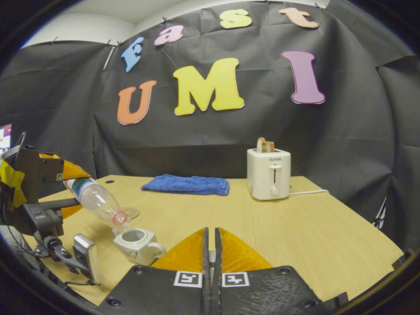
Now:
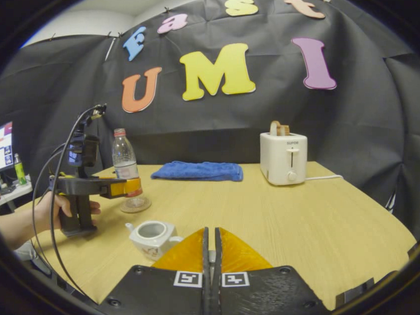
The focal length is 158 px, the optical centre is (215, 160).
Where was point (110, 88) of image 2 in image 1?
[106, 99]
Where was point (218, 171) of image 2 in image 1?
[205, 186]
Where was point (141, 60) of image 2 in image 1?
[137, 72]
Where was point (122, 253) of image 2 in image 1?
[108, 255]
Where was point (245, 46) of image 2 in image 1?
[236, 60]
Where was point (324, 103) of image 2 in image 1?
[313, 117]
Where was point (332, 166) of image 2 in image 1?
[318, 181]
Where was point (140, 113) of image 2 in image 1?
[134, 126]
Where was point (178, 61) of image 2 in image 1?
[171, 75]
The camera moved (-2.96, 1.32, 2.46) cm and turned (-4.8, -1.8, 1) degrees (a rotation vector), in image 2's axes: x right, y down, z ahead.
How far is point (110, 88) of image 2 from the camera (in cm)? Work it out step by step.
Same point in image 1: (106, 99)
Lens distortion: too large to triangulate
Estimated depth: about 89.1 cm
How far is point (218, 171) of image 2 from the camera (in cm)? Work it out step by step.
Same point in image 1: (205, 186)
Lens distortion: small
Without the rotation = (205, 186) rotated by (4.8, 1.8, -1) degrees = (210, 173)
Parallax in x = 210 - 218 = -8 px, too small to triangulate
Estimated depth: about 59.3 cm
